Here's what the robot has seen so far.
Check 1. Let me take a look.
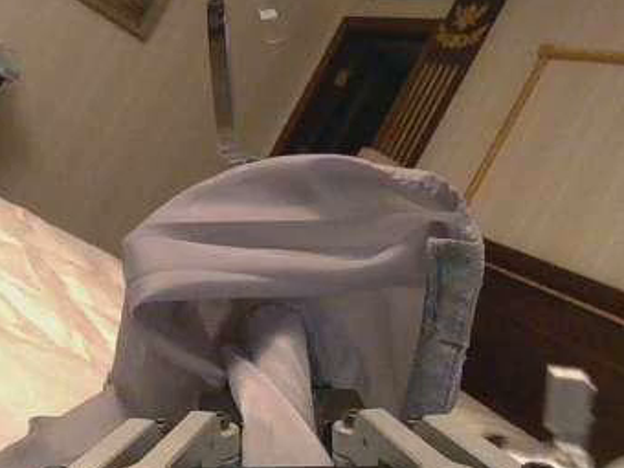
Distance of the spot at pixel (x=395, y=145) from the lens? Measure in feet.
11.1 ft
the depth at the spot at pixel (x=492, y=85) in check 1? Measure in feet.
10.2 ft
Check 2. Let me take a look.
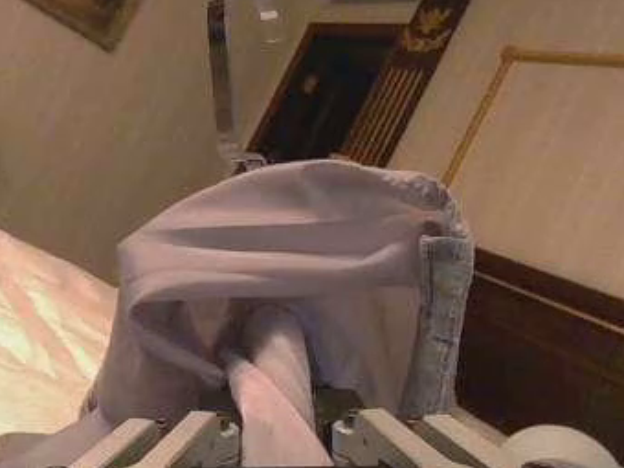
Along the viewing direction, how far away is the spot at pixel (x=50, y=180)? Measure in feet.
11.9 ft
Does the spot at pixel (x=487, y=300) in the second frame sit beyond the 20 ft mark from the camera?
no
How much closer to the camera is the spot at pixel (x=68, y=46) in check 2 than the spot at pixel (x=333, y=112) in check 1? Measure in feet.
2.0 ft
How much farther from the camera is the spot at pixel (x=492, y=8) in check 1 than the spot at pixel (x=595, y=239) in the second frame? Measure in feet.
2.9 ft
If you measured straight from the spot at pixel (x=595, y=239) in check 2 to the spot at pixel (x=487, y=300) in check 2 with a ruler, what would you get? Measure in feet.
1.3 ft
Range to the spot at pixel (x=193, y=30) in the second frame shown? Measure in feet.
12.7 ft
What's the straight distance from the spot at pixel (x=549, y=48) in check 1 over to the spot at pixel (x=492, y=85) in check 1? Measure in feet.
0.9 ft
